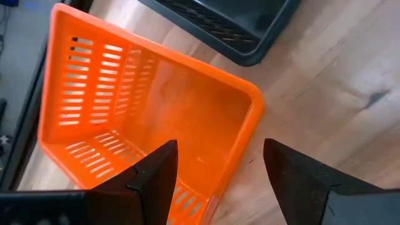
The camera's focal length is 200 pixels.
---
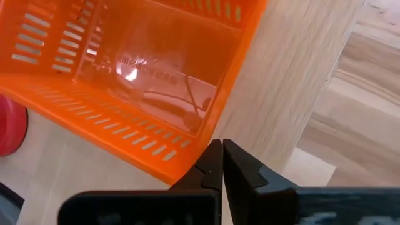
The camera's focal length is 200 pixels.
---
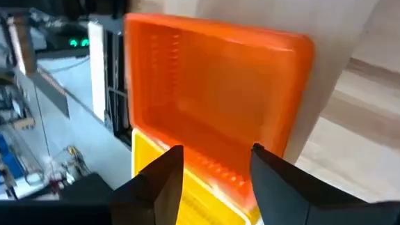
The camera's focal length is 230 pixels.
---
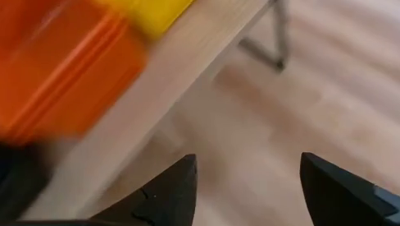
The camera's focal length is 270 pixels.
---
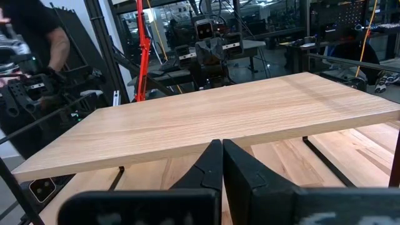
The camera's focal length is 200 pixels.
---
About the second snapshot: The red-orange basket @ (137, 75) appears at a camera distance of 174 millimeters.
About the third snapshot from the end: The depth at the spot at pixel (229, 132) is 233 millimeters.
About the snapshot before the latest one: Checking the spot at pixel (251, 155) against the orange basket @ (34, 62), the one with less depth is the orange basket @ (34, 62).
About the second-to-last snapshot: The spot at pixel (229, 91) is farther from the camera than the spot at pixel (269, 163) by 55 millimeters.
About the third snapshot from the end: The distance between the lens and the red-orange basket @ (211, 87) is 232 millimeters.
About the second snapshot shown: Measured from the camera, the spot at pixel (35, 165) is 381 millimeters away.
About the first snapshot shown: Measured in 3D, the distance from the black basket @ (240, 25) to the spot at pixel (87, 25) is 108 millimeters.
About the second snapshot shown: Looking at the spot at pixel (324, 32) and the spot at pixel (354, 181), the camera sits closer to the spot at pixel (324, 32).
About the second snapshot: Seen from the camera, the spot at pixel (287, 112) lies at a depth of 144 millimeters.
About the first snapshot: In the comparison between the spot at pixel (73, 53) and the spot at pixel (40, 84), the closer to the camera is the spot at pixel (73, 53).
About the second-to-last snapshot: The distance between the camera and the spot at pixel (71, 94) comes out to 202 millimeters.
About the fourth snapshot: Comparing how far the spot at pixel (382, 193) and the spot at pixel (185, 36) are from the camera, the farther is the spot at pixel (185, 36).
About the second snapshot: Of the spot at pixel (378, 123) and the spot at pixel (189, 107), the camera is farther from the spot at pixel (378, 123).
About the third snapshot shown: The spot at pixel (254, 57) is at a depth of 195 millimeters.
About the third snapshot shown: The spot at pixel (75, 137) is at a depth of 3585 millimeters.
